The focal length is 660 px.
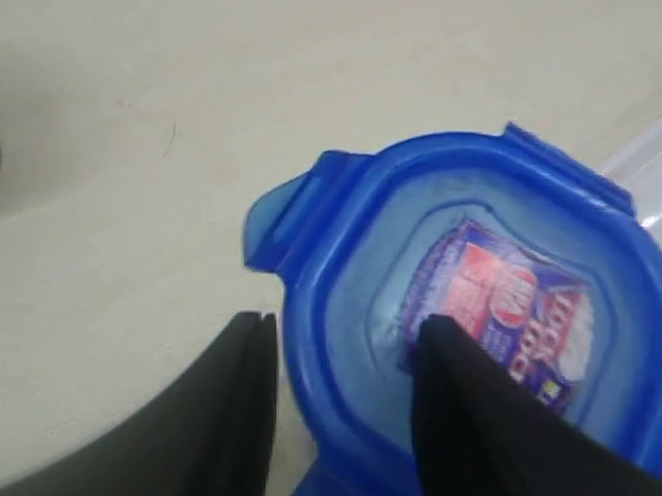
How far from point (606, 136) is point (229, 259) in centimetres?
22.2

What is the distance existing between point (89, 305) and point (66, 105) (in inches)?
4.25

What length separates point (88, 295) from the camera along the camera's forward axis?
0.308 meters

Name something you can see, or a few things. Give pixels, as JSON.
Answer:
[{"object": "blue lid", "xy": [506, 287]}]

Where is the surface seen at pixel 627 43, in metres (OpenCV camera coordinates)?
(0.182, -0.125, 0.399)

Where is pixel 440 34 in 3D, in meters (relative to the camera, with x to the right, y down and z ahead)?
(0.065, -0.126, 0.386)

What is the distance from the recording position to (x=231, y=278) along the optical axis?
1.042 feet

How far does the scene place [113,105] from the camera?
34.5cm

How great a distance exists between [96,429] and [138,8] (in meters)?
0.224

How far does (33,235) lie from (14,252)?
11 mm

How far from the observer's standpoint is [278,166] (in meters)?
0.343

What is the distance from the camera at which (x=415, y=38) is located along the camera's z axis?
383 millimetres

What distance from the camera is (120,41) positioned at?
1.182ft

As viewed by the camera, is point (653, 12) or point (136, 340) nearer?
point (136, 340)

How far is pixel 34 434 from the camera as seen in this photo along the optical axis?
0.933 ft

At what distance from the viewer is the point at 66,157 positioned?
1.090ft
